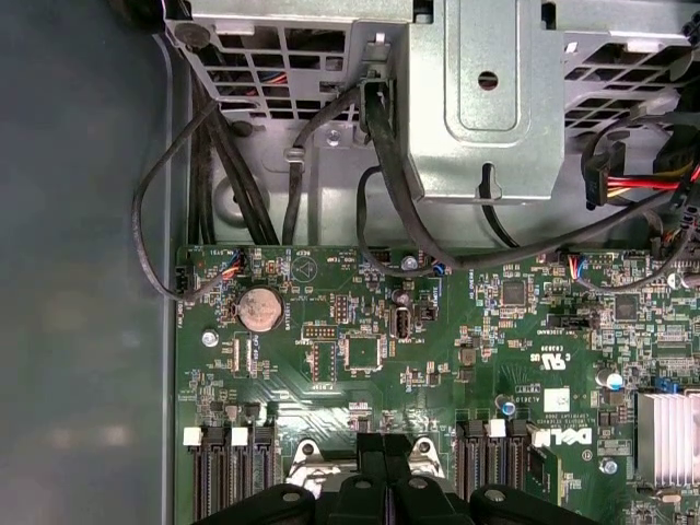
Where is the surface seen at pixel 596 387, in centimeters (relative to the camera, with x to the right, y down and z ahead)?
(12.3, 5.9, 21.4)

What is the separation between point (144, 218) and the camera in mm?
172

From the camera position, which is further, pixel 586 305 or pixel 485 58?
pixel 586 305

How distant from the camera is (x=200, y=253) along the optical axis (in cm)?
20.4

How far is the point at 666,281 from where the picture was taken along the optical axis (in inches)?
8.50

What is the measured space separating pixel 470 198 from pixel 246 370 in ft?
0.433

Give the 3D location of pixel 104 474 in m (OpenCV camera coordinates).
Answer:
(-0.082, 0.069, 0.144)

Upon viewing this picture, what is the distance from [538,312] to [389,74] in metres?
0.134

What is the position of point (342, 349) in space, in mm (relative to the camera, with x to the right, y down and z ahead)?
(-3, 38, 207)

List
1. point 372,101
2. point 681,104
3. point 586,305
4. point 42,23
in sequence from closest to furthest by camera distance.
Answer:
point 42,23
point 372,101
point 681,104
point 586,305

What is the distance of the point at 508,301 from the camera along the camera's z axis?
21.2 cm

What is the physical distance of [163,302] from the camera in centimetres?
19.5

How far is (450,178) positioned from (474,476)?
151 mm

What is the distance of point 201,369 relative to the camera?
20.3 centimetres

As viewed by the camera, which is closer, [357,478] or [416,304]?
[357,478]

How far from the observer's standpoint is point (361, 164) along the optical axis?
0.223 m

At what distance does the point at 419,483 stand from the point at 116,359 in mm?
111

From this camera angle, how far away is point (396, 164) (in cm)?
13.5

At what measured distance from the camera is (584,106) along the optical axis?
192mm

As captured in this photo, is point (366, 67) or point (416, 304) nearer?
point (366, 67)

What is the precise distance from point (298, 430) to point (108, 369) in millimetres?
92

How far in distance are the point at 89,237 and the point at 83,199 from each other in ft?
0.039

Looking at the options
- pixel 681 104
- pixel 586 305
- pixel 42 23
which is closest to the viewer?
pixel 42 23
